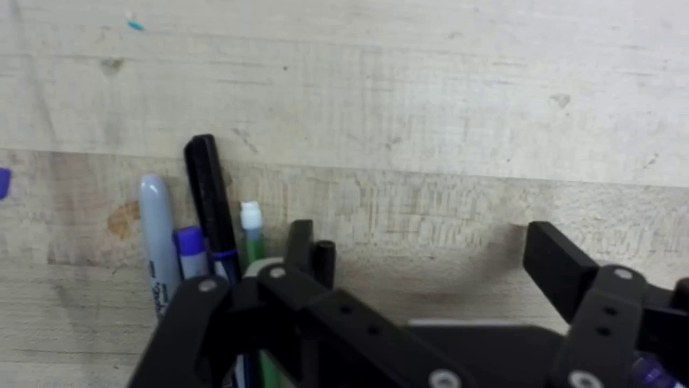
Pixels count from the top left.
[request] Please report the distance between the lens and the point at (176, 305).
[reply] 9.9 cm.
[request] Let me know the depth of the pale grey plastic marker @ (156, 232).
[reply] 15.0 cm.
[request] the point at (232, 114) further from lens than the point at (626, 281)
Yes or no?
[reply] Yes.
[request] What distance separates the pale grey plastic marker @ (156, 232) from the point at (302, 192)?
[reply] 5.7 cm.
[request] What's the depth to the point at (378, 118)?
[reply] 15.2 cm.
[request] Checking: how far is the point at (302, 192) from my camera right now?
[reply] 15.8 cm.
